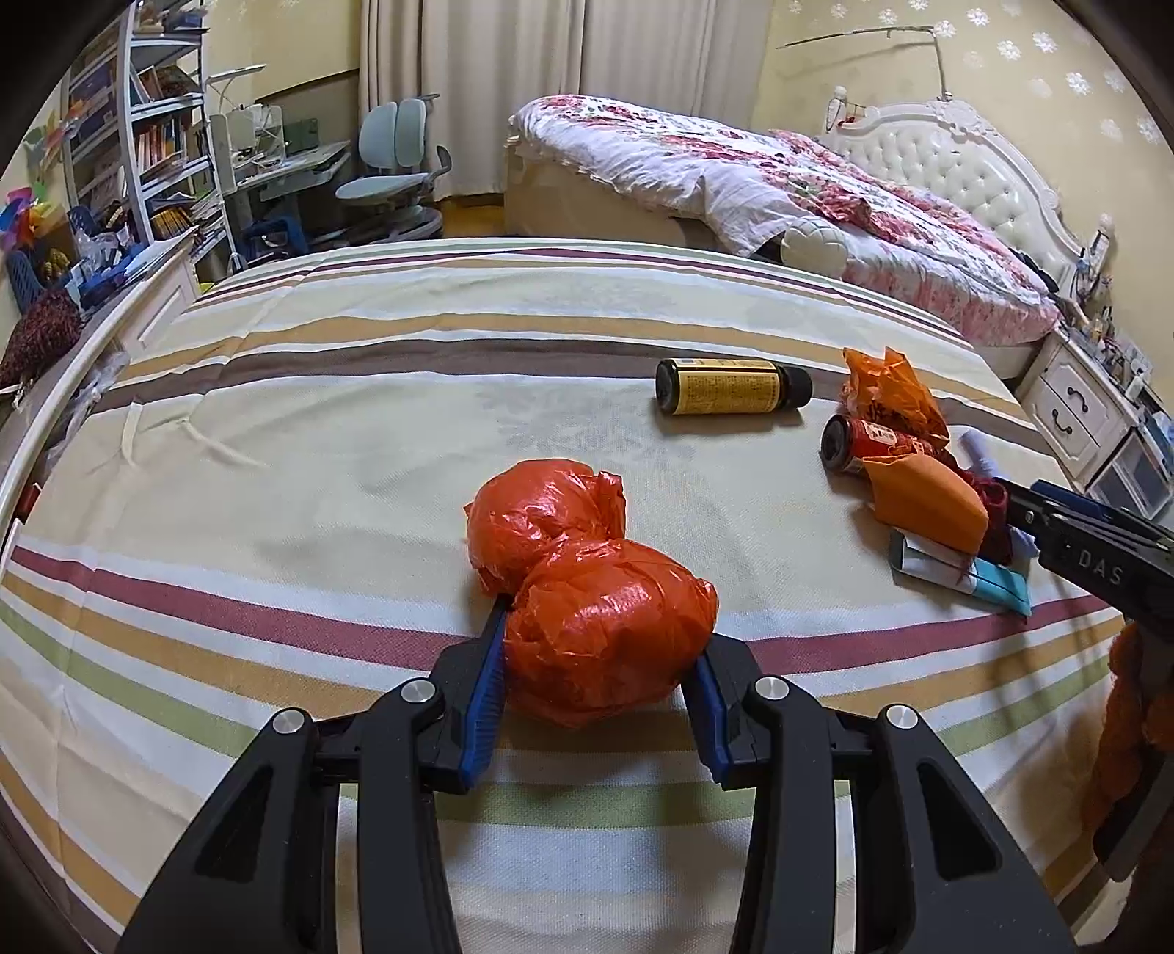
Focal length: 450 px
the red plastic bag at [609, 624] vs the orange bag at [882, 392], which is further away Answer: orange bag
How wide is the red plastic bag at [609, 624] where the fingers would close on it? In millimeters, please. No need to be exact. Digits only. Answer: 40
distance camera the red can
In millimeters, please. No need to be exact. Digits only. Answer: 158
